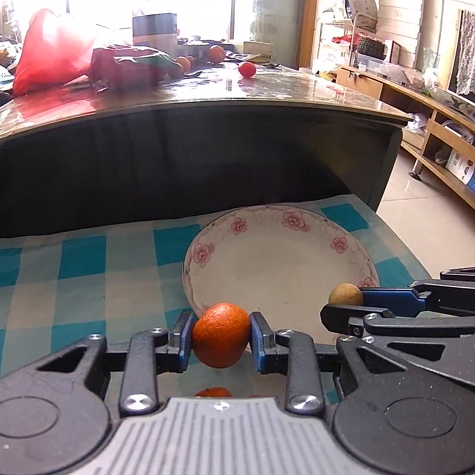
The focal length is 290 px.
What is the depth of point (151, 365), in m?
0.078
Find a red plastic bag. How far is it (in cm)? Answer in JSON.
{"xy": [57, 46], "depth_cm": 38.8}
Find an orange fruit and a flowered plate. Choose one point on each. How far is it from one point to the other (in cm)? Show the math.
Orange fruit: pixel (221, 333), depth ≈ 13.4 cm
Flowered plate: pixel (276, 260), depth ≈ 29.0 cm
Gap across the image ≈ 6.4 cm
Depth gap = 29.0 - 13.4 = 15.6 cm
Straight-line distance = √(gap across the image² + depth gap²) = √(6.4² + 15.6²) = 16.9 cm
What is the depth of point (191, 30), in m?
1.946
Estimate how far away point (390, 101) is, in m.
1.222
